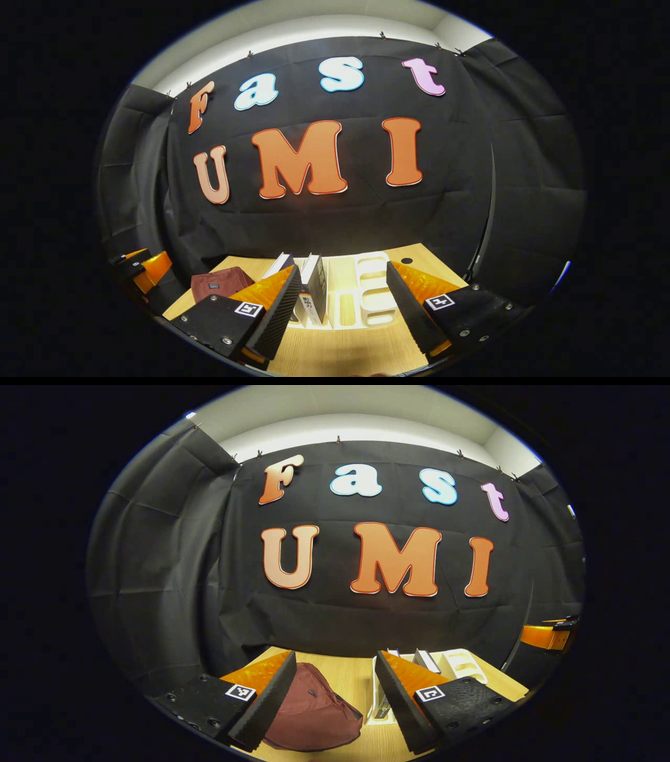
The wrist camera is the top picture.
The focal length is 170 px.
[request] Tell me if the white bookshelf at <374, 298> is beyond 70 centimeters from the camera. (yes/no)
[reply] No.
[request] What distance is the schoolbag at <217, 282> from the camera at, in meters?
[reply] About 0.434 meters.
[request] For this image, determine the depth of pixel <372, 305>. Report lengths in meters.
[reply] About 0.309 meters.
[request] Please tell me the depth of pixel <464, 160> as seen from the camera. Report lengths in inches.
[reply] About 24.8 inches.
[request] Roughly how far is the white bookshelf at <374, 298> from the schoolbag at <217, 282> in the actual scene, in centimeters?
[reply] About 57.1 centimeters.
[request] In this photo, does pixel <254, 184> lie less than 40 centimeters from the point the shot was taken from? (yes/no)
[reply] No.
